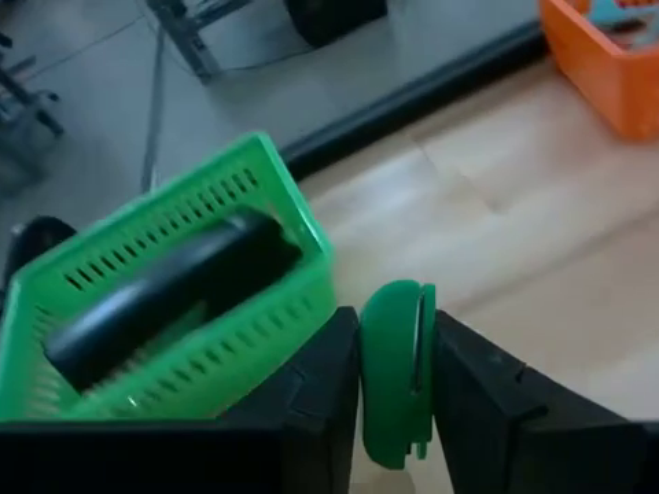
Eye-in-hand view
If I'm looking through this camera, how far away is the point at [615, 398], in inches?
About 6 in.
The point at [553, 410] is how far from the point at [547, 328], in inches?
About 5 in.
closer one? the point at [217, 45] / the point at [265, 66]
The point at [265, 66].
